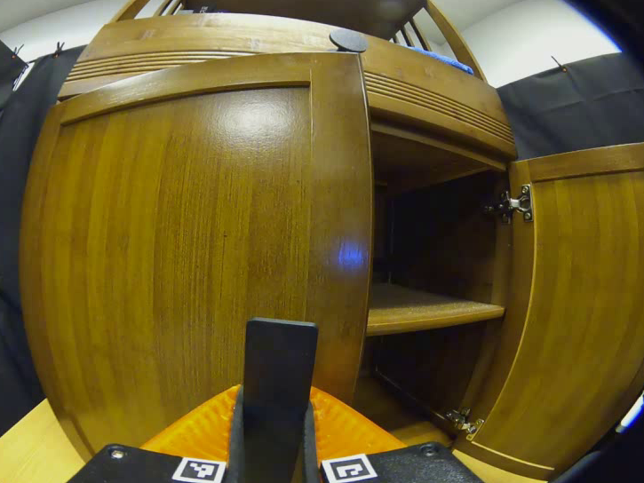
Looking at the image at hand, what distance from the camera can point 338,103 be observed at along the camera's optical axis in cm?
17.0

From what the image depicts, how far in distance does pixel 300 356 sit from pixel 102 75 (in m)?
0.33

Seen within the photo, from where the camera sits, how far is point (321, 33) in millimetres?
249

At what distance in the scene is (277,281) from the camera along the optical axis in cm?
16.8

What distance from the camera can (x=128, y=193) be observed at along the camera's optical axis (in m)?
0.16

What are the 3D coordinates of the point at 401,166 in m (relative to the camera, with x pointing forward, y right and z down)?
(0.427, 0.129, -0.134)

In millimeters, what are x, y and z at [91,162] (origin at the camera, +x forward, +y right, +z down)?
(155, -170, -70)

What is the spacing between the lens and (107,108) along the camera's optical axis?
0.500 ft

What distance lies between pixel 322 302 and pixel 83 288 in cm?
17.3

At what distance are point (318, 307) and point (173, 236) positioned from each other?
0.340 ft

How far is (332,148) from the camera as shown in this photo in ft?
0.55

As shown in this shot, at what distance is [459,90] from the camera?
0.30 m

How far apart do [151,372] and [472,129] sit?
17.23 inches

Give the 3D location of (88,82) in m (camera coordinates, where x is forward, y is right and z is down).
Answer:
(0.170, -0.225, -0.192)

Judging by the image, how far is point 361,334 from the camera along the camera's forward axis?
158 millimetres

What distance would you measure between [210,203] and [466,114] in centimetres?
33.5

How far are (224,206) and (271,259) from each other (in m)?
0.05

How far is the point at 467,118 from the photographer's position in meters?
0.30
